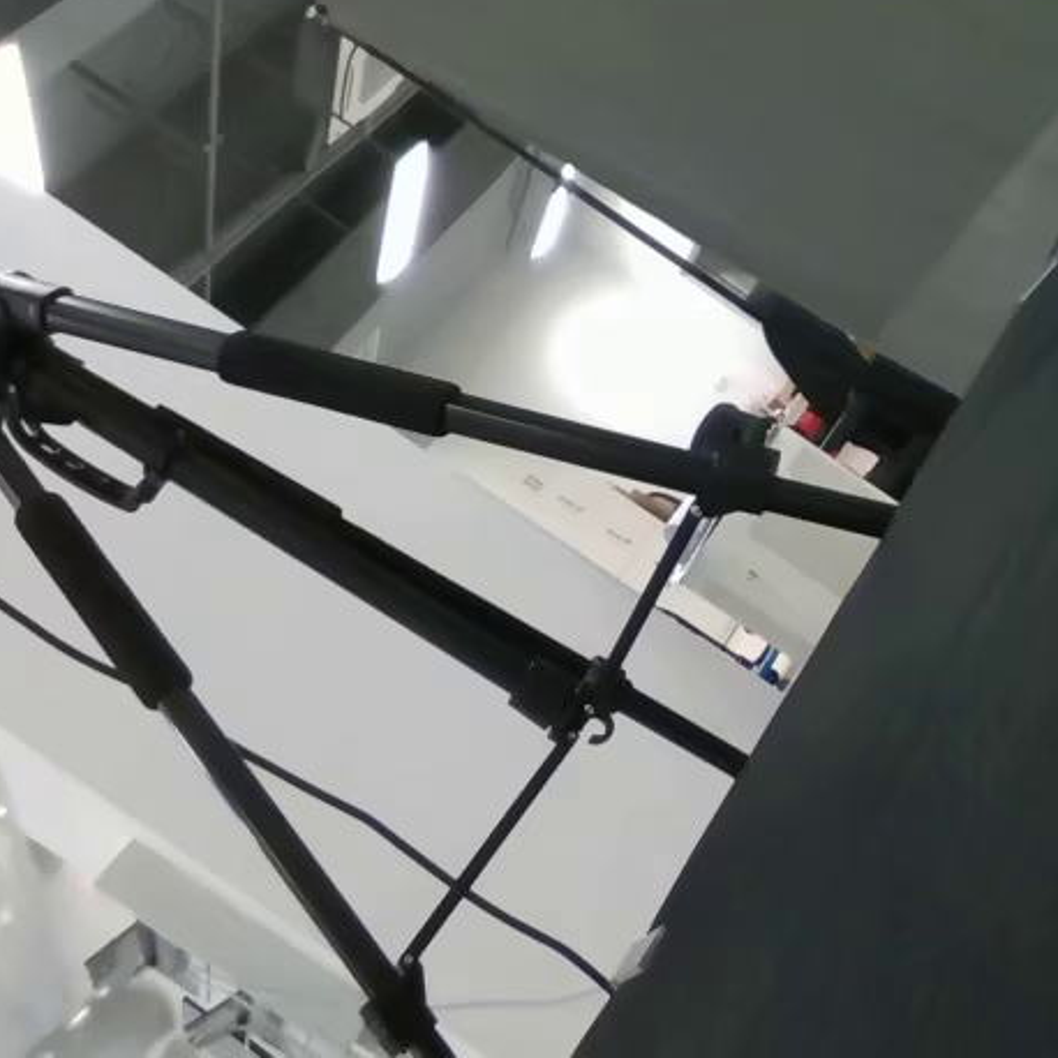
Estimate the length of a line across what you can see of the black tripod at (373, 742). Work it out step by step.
Real size ~ 30.0 cm
Edges: (334, 949), (443, 384)
Apparent size = sqrt((443 - 334)**2 + (949 - 384)**2) = 575 px
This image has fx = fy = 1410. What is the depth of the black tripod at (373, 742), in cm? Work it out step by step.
Depth = focal length * real size / apparent size = 1410 * 30.0 / 575 = 73.6 cm
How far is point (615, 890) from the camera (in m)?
2.15
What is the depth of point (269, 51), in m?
5.20
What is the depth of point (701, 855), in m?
0.55
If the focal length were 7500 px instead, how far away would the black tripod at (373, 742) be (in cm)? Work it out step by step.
Depth = focal length * real size / apparent size = 7500 * 30.0 / 575 = 391.3 cm
